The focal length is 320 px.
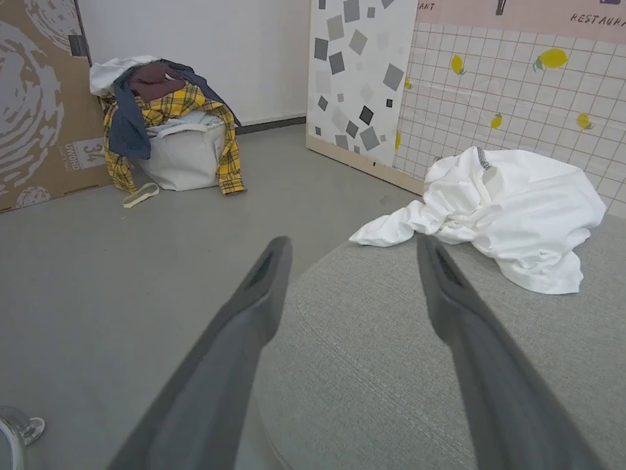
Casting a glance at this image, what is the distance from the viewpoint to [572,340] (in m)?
0.265

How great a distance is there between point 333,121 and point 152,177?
0.817 metres

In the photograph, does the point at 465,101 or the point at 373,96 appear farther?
the point at 373,96

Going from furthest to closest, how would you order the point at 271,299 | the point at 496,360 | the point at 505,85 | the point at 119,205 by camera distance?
the point at 119,205 → the point at 505,85 → the point at 271,299 → the point at 496,360

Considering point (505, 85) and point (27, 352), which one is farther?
point (505, 85)

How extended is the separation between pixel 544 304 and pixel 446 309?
11.77 inches

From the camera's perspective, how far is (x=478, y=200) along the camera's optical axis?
1.156 ft

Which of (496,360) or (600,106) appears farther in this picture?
(600,106)

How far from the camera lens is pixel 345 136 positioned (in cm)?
146.8

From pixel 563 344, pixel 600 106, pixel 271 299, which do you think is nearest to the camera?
pixel 271 299

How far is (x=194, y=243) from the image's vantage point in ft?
3.380

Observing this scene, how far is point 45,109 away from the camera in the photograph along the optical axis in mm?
1084

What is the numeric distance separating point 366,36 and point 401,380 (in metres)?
1.301

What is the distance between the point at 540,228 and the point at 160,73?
3.966ft

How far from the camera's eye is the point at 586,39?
2.406 ft

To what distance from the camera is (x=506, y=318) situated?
290mm

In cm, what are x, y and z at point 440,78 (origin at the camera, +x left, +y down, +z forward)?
(-44.4, -54.9, 105.2)

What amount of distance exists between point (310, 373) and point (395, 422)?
86mm

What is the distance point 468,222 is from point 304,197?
3.154 feet

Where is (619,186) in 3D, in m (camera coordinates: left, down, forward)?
(-0.861, -0.135, 0.795)

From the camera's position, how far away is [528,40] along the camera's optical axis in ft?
2.713

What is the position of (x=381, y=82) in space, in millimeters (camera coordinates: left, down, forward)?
(-273, -606, 1220)

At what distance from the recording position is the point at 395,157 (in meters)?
1.310
